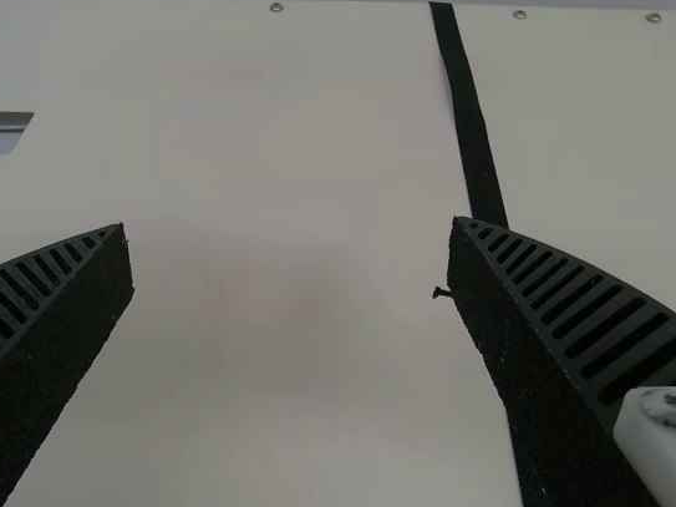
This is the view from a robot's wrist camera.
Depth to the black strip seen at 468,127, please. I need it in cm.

The camera is 40.3 cm from the black strip seen at 468,127.

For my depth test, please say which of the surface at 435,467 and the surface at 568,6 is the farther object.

Looks like the surface at 568,6.

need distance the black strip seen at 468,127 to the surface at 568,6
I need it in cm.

Close to 28.9 cm.

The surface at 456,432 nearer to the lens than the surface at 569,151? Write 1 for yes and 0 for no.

1

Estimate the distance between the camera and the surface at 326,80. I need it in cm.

43.7 cm or so.

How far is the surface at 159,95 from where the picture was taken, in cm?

About 42.1 cm from the camera.

